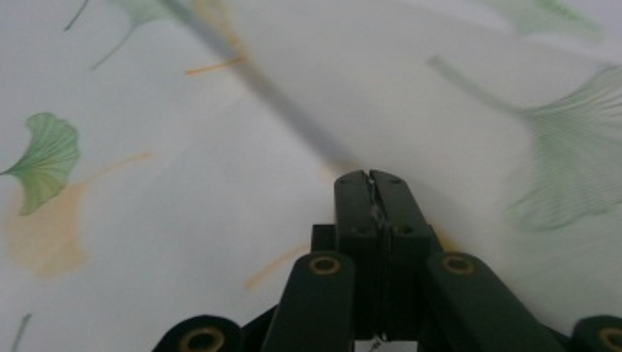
**How far is the surface at [437, 0] from where the picture was taken (meters)?**
0.168m

**Report the depth value at the surface at [75, 160]. Use meters.**
0.169m

**am i right that the surface at [453, 216] is further from camera than the surface at [334, 119]**
nope

**Quick check: how far is the surface at [288, 239] from the surface at [334, 119] (meters)?**
0.051m

**how far away is the surface at [184, 250] from the camera in this shot
Use meters.**
0.139m

**Quick one: depth of the surface at [587, 273] (meters)?**
0.107m

**Check whether the distance from the camera to the surface at [288, 239] is below 0.09m.**
nope

**Please give distance of the surface at [437, 0] from the surface at [184, 250]. Use meters.**
0.148m

